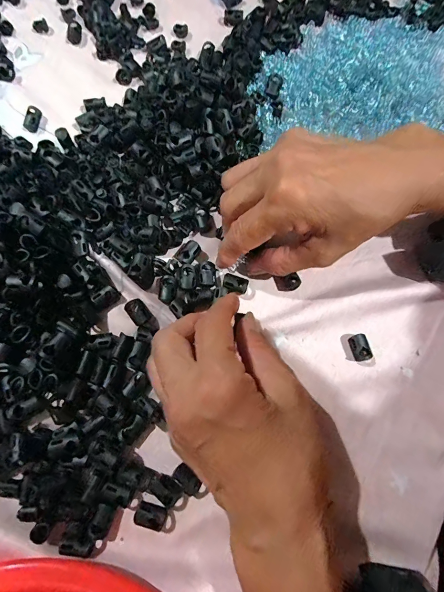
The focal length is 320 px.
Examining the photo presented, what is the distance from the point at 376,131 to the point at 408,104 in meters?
0.04

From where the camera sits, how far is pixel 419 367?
0.24m

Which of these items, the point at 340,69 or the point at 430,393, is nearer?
the point at 430,393

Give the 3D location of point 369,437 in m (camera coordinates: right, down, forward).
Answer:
(0.106, 0.102, 0.227)

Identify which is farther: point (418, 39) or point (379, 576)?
point (418, 39)

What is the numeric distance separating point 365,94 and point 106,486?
0.38 meters

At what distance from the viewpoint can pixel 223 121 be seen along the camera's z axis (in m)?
0.26

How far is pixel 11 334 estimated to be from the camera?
0.22 m

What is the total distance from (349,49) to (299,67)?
4.9cm

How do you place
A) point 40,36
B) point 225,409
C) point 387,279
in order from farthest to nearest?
point 40,36
point 387,279
point 225,409

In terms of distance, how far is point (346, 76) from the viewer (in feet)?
0.95

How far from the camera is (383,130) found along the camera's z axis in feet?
0.97

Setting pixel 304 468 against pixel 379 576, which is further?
pixel 379 576

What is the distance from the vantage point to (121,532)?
0.21 metres

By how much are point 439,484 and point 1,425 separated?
299 millimetres

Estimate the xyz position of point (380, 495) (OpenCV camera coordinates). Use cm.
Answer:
(10.9, 13.7, 21.7)

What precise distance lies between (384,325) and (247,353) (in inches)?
4.81

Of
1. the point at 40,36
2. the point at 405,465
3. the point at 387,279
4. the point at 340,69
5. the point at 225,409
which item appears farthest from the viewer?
the point at 40,36

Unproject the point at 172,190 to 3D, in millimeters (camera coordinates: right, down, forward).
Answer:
(-42, -90, 269)

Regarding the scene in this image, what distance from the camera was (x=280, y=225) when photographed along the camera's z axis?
19.4 cm

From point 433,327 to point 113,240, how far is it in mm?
260

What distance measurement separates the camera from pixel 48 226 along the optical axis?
24.3 cm

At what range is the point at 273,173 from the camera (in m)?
0.19
